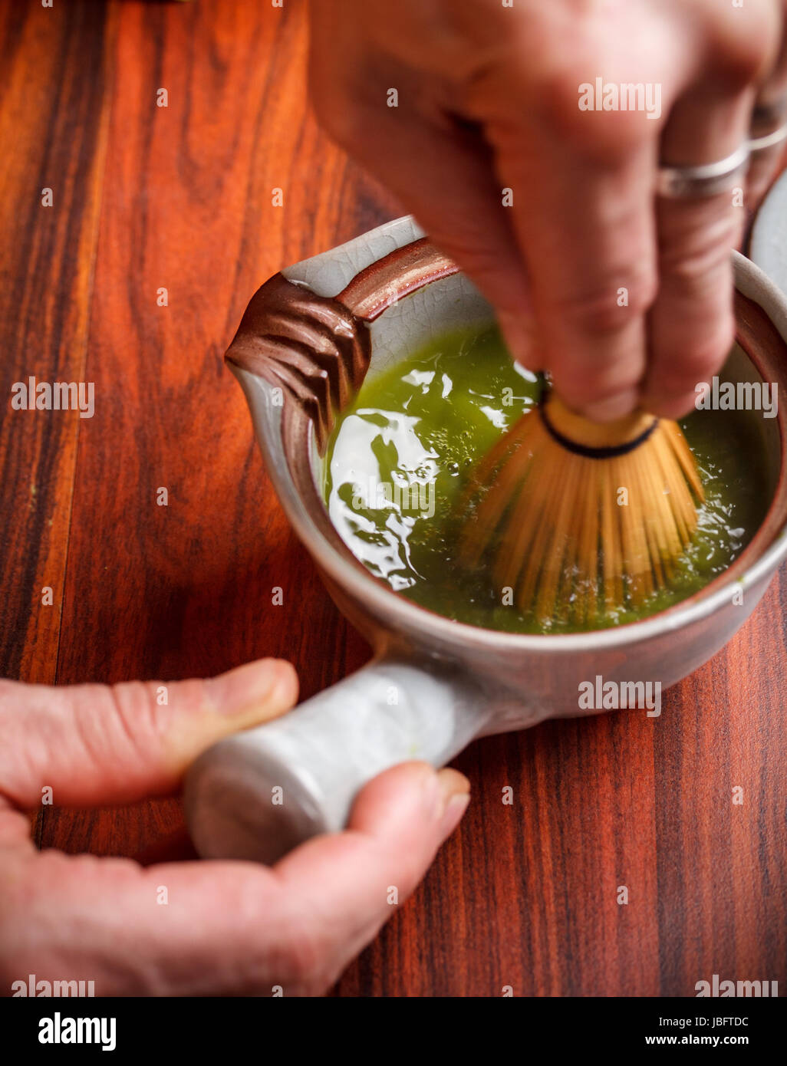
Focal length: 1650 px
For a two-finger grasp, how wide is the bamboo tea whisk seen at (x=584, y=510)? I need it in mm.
around 60 millimetres
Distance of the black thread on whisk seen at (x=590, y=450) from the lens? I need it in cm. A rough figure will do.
around 38 centimetres
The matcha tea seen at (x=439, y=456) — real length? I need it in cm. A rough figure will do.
around 11 centimetres
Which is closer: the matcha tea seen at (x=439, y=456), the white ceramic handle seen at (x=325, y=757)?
the white ceramic handle
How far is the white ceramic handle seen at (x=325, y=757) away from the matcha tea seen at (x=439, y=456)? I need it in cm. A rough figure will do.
around 11 centimetres
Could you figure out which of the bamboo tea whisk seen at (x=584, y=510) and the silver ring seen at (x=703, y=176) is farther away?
the bamboo tea whisk
